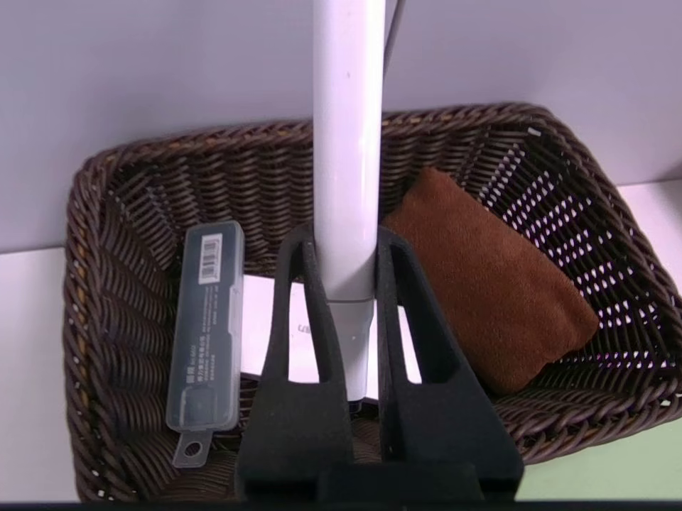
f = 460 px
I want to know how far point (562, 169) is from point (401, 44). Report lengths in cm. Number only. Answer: 12.9
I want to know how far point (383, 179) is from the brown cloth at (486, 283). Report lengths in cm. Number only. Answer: 9.4
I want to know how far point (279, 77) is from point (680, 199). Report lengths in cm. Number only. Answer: 38.9
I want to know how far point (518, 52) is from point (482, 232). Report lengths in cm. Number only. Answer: 10.4
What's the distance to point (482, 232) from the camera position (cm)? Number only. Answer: 26.9
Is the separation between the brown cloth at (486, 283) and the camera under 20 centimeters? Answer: No.
